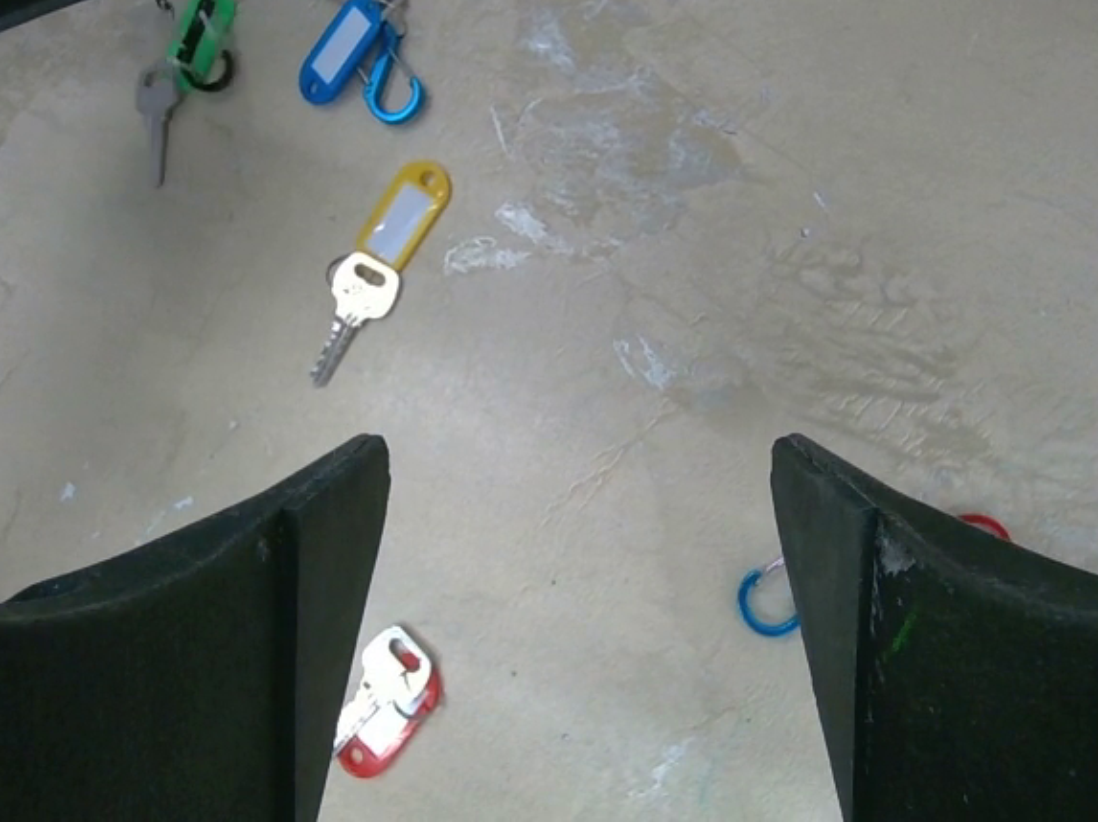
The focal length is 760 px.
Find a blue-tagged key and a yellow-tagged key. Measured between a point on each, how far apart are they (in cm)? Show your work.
Blue-tagged key: pixel (338, 54), depth ≈ 29.8 cm
Yellow-tagged key: pixel (420, 190), depth ≈ 29.1 cm
Gap in the image plane ≈ 6.6 cm
Depth gap = 29.8 − 29.1 = 0.7 cm
Straight-line distance = √(gap in the image plane² + depth gap²) = √(6.6² + 0.7²) = 6.6 cm
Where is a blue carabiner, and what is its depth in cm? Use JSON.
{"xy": [376, 85], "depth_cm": 29.7}
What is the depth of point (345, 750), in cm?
26.7
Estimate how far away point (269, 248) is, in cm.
30.3
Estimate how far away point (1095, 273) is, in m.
0.246
